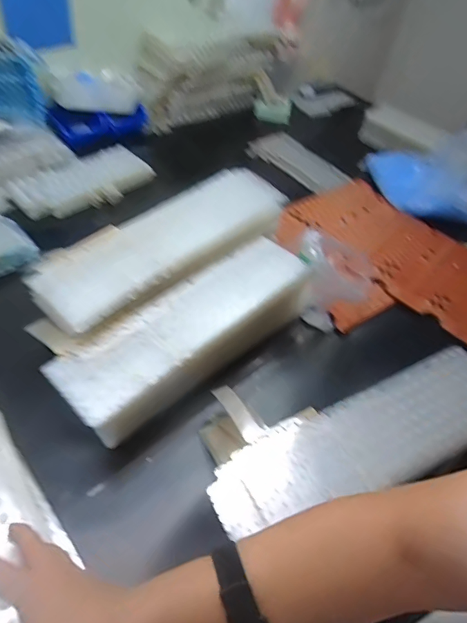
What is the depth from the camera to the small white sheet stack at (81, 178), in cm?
100.3
